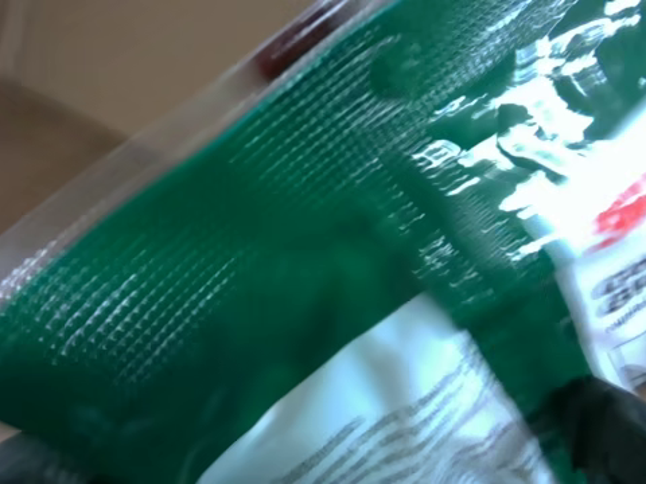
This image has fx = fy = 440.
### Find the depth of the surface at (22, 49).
Approximately 80.5 cm

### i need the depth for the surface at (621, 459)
Approximately 7.4 cm

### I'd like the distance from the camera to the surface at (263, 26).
Approximately 77.7 cm

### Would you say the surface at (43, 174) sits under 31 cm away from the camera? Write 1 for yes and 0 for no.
0

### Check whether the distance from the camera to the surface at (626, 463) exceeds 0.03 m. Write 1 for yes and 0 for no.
1

